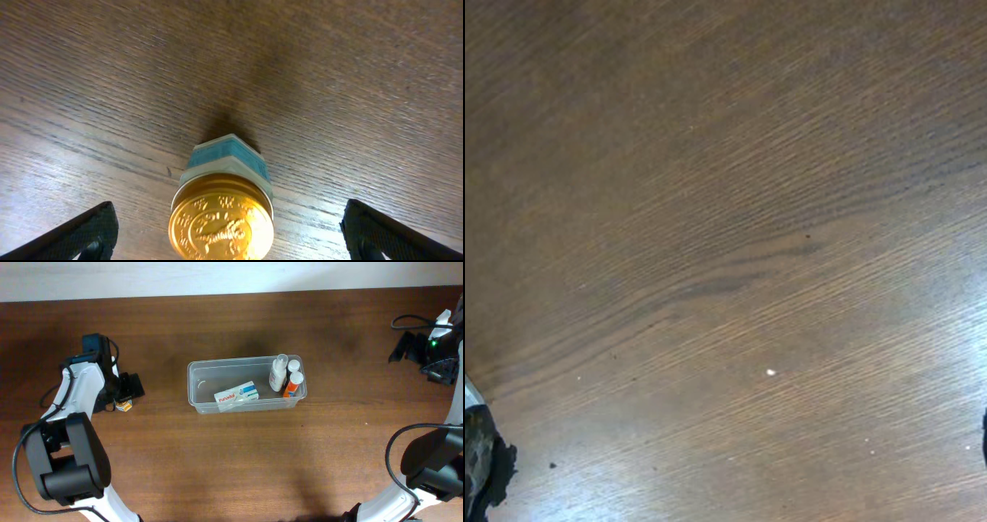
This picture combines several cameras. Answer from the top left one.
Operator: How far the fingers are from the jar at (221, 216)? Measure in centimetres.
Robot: 1.3
